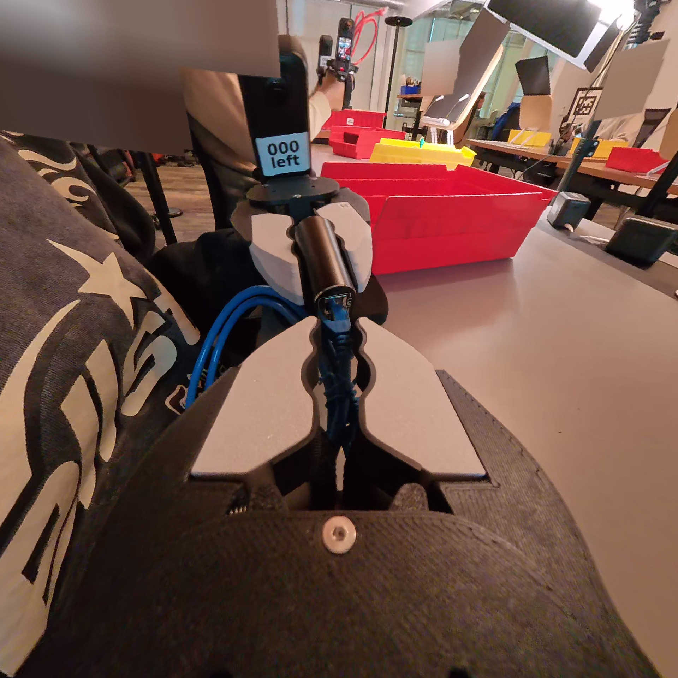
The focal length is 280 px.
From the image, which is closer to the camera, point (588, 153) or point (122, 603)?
point (122, 603)

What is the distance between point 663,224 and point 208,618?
736mm

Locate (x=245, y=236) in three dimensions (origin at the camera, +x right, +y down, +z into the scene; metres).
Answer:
(-0.057, -0.062, 0.173)

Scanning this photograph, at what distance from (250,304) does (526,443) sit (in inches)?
8.50

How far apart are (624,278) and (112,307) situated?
64.1 cm

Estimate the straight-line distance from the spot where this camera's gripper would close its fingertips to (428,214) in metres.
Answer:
0.27

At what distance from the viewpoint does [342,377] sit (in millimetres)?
133

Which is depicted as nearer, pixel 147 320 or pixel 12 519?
pixel 12 519

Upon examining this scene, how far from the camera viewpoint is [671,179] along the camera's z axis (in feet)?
3.75

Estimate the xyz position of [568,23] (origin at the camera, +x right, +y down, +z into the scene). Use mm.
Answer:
(464, -639, 576)

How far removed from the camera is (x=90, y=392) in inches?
5.50

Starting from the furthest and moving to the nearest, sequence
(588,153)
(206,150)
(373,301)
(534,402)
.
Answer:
1. (206,150)
2. (588,153)
3. (373,301)
4. (534,402)

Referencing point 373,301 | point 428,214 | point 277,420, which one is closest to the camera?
point 277,420

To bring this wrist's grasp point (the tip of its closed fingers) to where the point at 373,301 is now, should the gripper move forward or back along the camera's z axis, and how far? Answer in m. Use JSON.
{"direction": "forward", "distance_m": 0.164}

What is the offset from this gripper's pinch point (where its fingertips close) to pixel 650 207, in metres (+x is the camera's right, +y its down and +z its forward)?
(1.327, -0.550, 1.067)

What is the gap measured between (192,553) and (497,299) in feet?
1.31

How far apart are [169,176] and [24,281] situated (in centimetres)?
448.1

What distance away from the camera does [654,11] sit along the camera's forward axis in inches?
21.61

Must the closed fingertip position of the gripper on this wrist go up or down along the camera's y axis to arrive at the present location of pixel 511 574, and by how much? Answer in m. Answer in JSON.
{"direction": "down", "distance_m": 0.046}

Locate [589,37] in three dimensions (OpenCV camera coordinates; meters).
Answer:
(0.501, -0.604, 0.569)

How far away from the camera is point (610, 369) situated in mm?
273

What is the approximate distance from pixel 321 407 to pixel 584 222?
0.82 metres

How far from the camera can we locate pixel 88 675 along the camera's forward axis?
3.6cm

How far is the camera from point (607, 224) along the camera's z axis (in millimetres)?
2886

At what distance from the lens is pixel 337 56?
0.95 m

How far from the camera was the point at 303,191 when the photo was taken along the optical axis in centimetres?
21.3

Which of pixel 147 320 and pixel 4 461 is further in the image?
pixel 147 320
